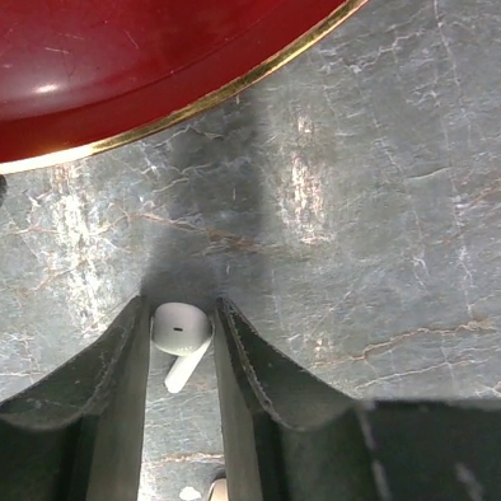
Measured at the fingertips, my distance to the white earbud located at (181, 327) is 0.005 metres.
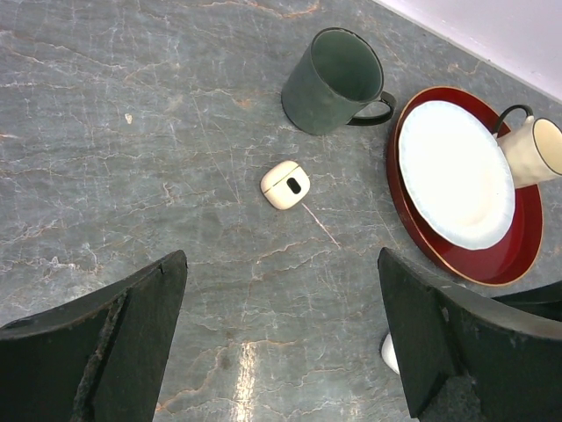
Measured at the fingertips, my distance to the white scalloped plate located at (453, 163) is 0.429 metres.
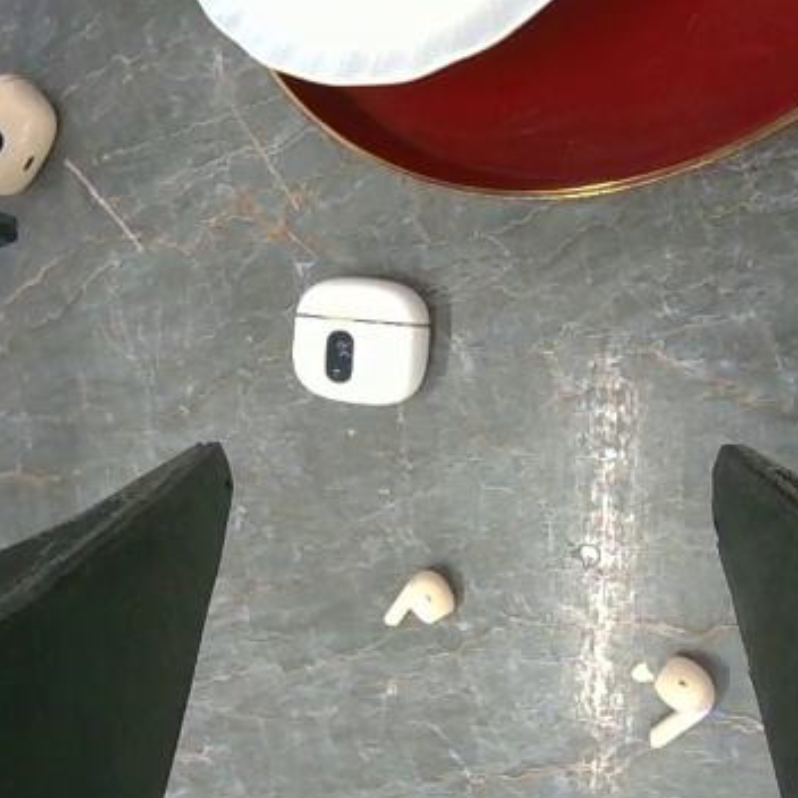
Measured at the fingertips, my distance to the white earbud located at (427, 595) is 0.176 metres.
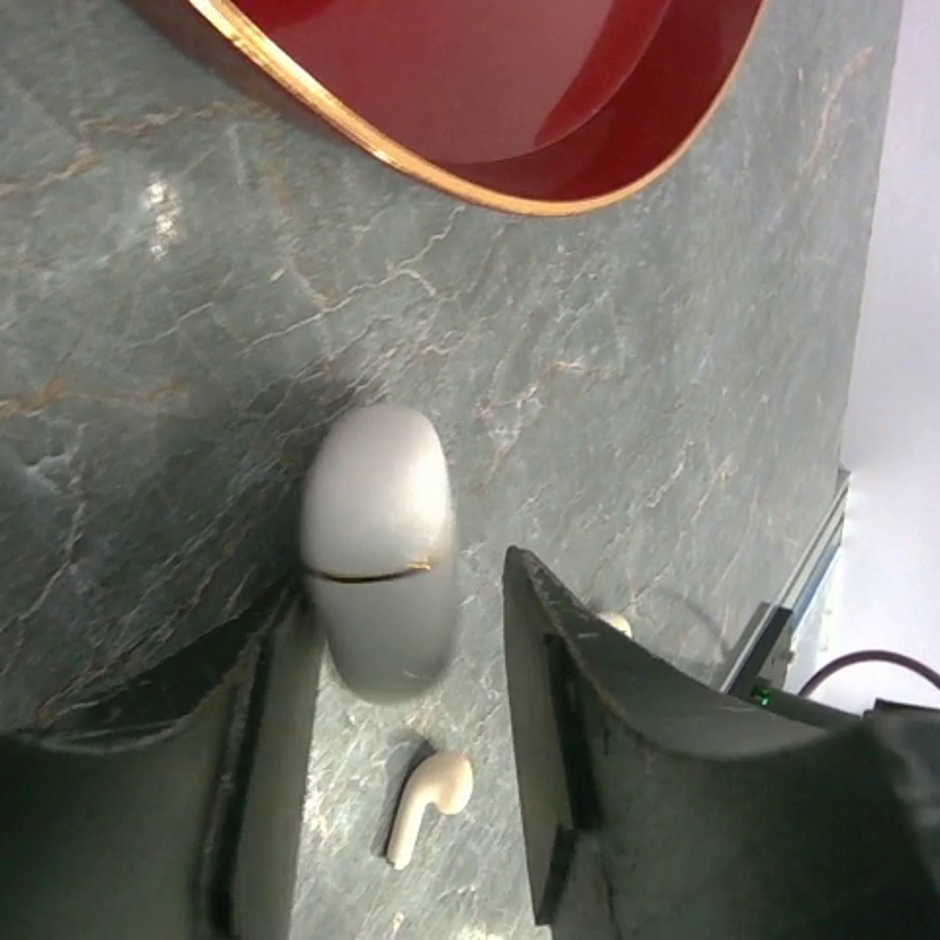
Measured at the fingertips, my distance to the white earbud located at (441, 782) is 0.075 metres.
